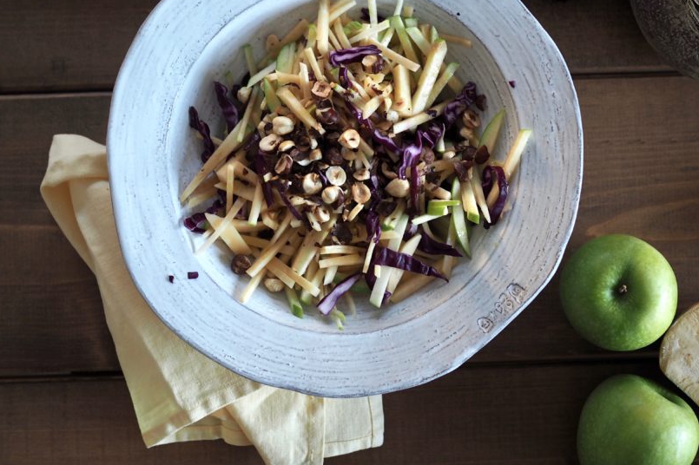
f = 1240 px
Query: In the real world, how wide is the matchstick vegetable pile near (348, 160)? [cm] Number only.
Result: 19.0
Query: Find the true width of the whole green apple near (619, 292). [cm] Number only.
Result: 7.2
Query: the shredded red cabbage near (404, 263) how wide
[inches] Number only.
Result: 0.4
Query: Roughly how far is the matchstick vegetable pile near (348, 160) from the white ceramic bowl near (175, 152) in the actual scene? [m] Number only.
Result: 0.104
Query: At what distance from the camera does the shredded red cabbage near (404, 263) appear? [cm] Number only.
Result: 71.0
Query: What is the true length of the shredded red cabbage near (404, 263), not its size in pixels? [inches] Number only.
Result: 1.7
